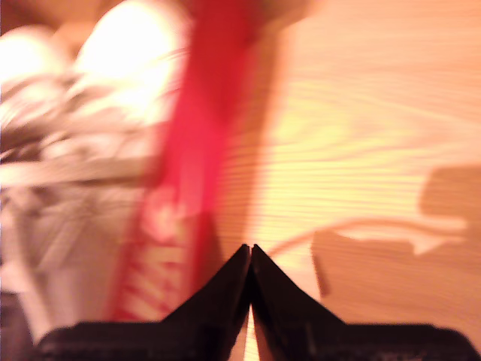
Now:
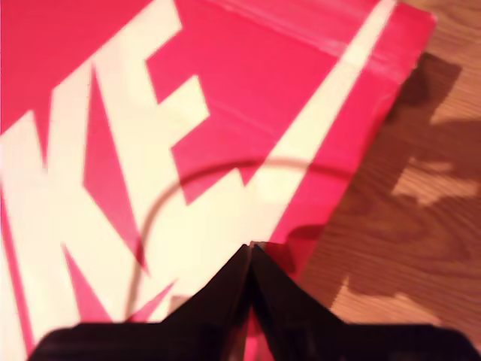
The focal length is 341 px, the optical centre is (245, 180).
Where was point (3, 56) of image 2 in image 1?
out of view
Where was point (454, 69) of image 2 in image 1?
out of view
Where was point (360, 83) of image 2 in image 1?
out of view
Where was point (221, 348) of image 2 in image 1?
on the gripper
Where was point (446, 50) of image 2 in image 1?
out of view
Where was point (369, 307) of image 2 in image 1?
[286, 218]
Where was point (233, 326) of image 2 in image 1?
on the gripper
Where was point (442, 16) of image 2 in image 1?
out of view
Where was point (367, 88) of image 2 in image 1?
out of view
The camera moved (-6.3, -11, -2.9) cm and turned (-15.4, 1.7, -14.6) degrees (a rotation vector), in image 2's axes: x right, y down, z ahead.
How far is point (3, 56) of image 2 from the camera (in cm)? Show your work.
In image 1: out of view, so can't triangulate
Depth ≈ 24.0 cm
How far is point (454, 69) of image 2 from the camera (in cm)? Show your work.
In image 1: out of view, so can't triangulate
Depth ≈ 23.1 cm
